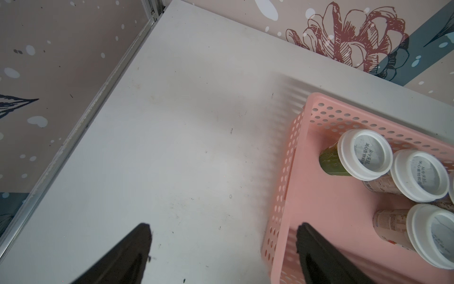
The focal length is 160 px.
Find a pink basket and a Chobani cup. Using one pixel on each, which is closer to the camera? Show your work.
Pink basket: pixel (325, 200), depth ≈ 28.1 cm
Chobani cup: pixel (358, 157), depth ≈ 23.3 cm
Compare the depths: 23.3 < 28.1
Closer: Chobani cup
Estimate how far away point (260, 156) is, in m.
0.296
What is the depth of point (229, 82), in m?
0.335
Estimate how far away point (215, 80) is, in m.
0.334
